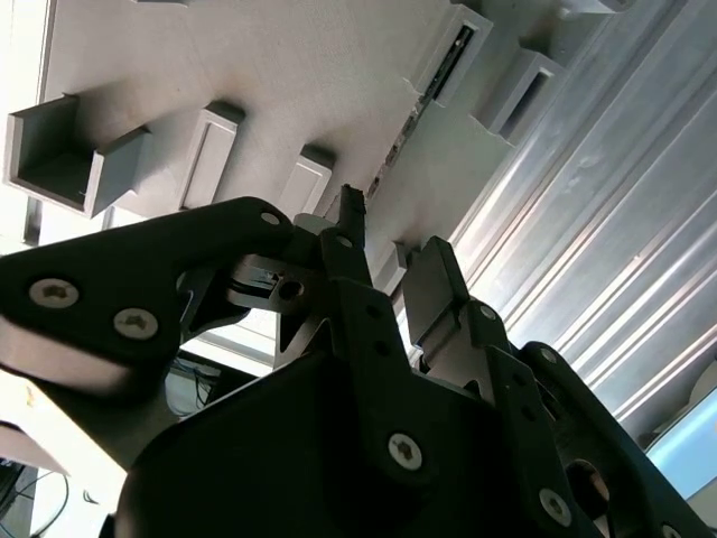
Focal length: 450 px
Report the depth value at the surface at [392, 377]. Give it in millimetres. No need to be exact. 78 millimetres.
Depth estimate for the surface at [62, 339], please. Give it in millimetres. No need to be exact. 62 millimetres.
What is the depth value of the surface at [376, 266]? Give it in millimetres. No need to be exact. 248 millimetres.
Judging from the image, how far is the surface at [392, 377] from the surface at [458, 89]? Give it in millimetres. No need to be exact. 164 millimetres.
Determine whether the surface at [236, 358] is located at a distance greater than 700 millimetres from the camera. No.
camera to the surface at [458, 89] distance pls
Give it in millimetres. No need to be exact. 201 millimetres.
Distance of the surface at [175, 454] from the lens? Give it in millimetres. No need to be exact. 58 millimetres.
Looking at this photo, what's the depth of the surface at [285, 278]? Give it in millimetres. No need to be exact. 115 millimetres.
